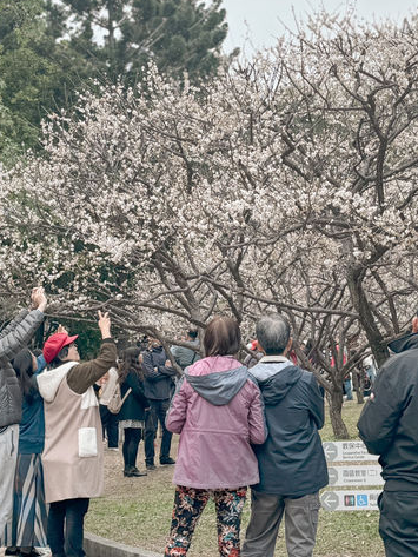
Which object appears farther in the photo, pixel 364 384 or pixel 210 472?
pixel 364 384

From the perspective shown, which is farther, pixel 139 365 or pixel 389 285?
pixel 389 285

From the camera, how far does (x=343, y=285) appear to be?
14030mm

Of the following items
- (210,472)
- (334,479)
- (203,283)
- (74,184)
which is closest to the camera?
(210,472)

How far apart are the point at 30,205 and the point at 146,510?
11.8m

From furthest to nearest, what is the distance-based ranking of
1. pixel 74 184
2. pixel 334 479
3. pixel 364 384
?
pixel 364 384
pixel 74 184
pixel 334 479

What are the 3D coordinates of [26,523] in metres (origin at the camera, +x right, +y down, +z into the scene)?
(-1.44, 1.93, 7.78)

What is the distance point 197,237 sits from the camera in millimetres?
13279

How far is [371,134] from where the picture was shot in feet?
37.2

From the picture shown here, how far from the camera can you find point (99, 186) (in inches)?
637

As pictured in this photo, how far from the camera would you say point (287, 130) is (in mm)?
11892

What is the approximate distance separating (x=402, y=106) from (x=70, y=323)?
18.4 metres

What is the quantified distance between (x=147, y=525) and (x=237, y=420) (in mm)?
3779

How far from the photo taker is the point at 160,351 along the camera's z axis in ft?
45.5

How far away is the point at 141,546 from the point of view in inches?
313

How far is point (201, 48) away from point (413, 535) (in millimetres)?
36309

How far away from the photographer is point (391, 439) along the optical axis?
452cm

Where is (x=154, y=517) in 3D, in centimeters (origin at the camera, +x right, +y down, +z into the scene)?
(-52, 226, 944)

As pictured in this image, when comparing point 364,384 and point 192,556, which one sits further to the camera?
point 364,384

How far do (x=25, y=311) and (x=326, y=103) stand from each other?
4.54 m

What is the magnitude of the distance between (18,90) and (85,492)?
29603 millimetres

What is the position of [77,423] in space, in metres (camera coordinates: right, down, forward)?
(-0.95, 1.03, 7.05)

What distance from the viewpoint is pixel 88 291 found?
21143 millimetres
